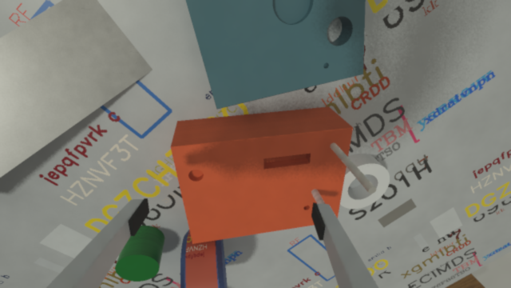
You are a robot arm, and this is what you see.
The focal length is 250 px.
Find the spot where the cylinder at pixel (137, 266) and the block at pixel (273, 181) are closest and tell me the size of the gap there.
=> 4.5 centimeters
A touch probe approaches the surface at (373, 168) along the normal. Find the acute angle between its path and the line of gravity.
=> 1°
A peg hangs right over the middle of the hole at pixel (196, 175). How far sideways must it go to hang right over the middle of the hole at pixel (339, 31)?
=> 14.4 centimeters
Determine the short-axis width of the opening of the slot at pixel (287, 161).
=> 0.9 centimeters
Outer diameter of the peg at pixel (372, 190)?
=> 0.5 centimeters
